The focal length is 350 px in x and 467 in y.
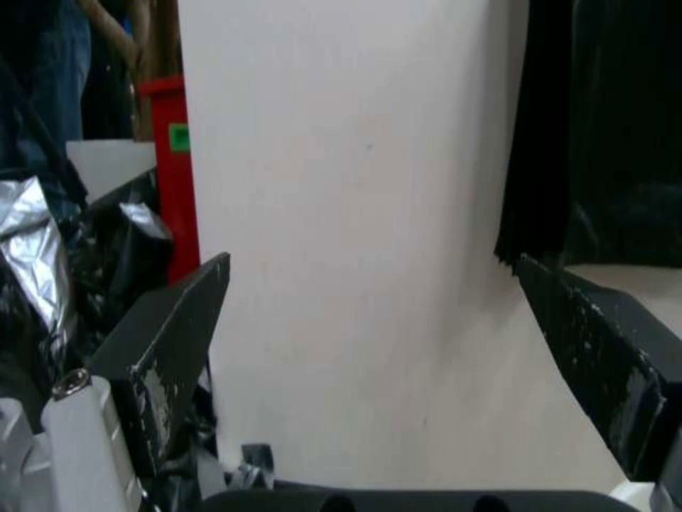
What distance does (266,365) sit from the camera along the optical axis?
587 millimetres

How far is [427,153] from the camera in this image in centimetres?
47.1

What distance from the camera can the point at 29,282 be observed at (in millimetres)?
451

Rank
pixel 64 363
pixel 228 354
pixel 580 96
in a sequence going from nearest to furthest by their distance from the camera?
pixel 580 96, pixel 64 363, pixel 228 354

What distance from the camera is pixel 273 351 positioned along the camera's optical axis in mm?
578

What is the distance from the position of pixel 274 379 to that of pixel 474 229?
36.7 centimetres

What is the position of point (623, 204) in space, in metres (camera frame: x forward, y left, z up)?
(0.405, -0.331, 0.048)

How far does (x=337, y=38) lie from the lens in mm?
464

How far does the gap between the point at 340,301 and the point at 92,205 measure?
540 millimetres

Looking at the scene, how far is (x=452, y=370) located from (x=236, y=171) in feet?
1.31

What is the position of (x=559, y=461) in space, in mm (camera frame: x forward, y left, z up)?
(527, -333, -233)

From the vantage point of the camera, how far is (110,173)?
0.78 metres

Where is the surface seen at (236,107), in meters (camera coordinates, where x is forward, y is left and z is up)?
(0.508, 0.153, 0.166)

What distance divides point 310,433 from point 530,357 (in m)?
0.36

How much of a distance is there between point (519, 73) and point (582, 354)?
42.6 cm

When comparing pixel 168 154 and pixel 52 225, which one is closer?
pixel 52 225

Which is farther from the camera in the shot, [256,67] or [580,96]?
[256,67]

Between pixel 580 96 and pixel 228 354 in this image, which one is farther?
pixel 228 354

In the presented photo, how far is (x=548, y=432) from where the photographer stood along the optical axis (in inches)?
20.53

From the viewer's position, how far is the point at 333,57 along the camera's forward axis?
46.9 cm

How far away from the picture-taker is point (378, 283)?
522 mm

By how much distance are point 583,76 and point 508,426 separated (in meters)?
0.38

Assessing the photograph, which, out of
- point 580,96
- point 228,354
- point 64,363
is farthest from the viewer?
point 228,354
